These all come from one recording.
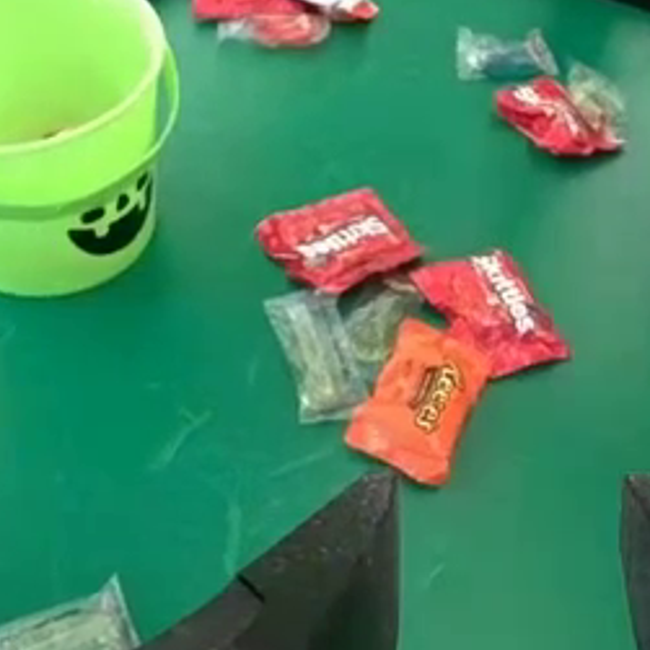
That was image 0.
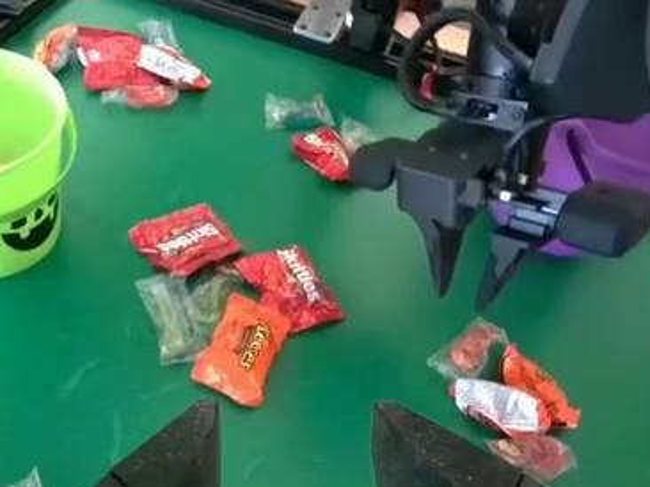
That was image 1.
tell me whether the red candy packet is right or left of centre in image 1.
left
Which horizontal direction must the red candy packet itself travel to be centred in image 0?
left
